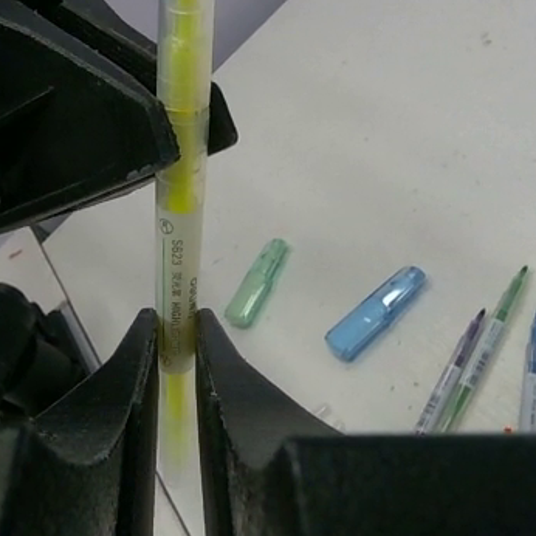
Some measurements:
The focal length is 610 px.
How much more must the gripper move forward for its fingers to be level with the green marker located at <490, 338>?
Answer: 11.2 cm
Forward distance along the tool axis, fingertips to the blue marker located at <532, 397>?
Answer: 7.0 cm
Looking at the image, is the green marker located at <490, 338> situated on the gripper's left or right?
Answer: right
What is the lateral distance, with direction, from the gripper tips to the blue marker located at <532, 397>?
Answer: 20.2 cm right
